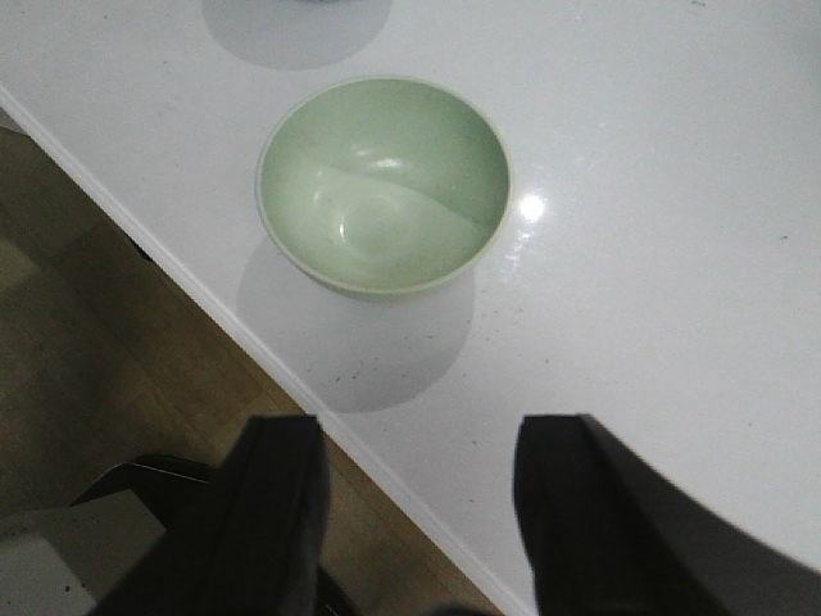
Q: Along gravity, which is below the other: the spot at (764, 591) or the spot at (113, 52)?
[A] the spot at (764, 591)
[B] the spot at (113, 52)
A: B
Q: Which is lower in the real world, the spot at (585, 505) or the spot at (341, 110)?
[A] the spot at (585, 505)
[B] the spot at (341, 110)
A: B
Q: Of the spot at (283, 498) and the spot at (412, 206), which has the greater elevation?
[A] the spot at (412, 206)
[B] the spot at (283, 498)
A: B
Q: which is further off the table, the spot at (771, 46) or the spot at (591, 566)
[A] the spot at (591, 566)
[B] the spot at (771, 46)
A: A
